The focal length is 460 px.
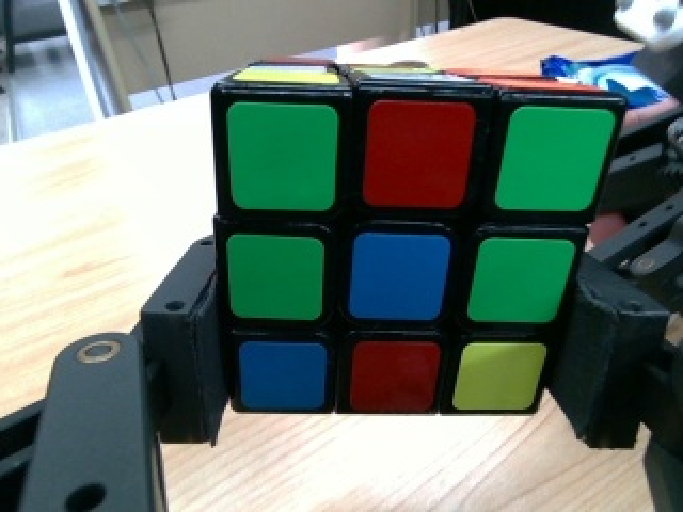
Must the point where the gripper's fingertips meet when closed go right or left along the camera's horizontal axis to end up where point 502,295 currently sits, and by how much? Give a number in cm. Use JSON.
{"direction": "right", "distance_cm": 2.1}

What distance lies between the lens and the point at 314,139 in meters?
0.071

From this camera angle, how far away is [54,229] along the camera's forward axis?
12.12 inches

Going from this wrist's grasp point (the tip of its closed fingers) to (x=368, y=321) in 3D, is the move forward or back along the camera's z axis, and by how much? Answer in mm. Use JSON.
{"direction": "back", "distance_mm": 30}

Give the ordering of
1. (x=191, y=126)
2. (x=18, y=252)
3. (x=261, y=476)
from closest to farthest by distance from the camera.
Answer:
(x=261, y=476) → (x=18, y=252) → (x=191, y=126)

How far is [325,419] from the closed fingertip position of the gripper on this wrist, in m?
0.097

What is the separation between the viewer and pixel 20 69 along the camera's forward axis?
2958mm

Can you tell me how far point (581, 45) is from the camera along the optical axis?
54.9 centimetres

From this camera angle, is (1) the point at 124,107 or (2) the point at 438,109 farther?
(1) the point at 124,107

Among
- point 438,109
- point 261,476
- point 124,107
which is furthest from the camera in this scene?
point 124,107

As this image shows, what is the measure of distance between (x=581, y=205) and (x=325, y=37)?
181.9cm

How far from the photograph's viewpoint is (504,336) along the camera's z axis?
84 mm

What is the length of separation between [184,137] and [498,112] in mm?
390

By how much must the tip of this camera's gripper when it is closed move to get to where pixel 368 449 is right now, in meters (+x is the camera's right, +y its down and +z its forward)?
(0.003, 0.067, 0.065)

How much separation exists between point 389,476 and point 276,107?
147 mm

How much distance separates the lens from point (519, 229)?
7.6cm

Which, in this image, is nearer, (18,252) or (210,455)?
(210,455)

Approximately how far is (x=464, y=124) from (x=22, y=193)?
0.387m

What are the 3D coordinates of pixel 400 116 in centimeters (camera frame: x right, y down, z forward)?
(0.9, -2.1, 7.0)

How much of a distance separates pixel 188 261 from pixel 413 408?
0.052m

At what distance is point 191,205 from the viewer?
32.1 cm

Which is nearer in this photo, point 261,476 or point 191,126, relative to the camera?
point 261,476

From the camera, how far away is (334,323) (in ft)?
0.277

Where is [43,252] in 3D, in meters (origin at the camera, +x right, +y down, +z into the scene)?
(-0.189, -0.002, 0.288)

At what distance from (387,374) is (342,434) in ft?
0.357

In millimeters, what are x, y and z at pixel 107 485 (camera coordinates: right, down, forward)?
(-24, 23, 46)

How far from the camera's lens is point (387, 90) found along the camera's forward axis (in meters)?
0.069
